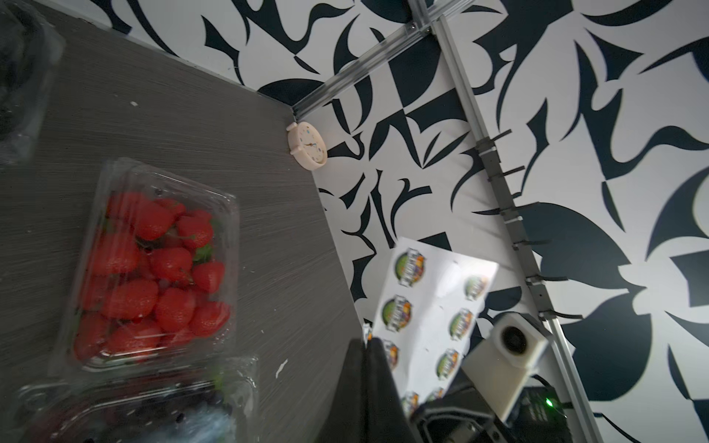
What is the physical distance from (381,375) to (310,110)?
80.6 cm

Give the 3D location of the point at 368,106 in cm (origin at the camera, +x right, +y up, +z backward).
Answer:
(2.0, 28.6, -71.0)

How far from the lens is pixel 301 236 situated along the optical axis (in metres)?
0.60

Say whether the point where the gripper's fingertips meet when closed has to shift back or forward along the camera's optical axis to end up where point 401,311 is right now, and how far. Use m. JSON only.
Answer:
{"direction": "forward", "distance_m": 0.058}

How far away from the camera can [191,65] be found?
484mm

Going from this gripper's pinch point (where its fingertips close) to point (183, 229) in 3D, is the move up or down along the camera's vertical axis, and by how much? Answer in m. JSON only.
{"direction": "up", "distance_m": 0.031}

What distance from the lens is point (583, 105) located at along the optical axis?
0.50m

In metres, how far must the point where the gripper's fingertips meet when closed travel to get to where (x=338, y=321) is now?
0.56

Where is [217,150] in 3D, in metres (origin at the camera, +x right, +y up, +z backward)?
(-0.272, 0.112, -0.468)

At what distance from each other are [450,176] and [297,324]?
1.586 feet

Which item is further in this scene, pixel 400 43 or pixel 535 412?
pixel 400 43

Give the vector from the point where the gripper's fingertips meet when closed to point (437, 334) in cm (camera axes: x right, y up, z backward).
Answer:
(4.9, -2.3, -6.5)

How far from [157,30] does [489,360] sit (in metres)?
0.66

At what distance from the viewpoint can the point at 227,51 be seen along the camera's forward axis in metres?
0.51

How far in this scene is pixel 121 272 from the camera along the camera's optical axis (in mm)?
251

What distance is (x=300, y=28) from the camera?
1.730 ft

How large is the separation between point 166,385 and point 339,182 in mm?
594

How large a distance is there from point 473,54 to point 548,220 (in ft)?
1.30

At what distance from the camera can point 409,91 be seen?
2.158ft

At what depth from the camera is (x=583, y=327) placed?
0.53m

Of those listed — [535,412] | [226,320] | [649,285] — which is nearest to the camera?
[535,412]

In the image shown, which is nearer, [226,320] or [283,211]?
[226,320]

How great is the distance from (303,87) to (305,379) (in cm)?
68.7

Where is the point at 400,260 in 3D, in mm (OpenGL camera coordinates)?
(24, -27, -151)

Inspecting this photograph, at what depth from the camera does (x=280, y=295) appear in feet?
1.61

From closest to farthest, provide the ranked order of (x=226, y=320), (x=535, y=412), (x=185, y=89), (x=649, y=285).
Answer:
(x=535, y=412)
(x=226, y=320)
(x=185, y=89)
(x=649, y=285)

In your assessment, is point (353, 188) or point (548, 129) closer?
point (548, 129)
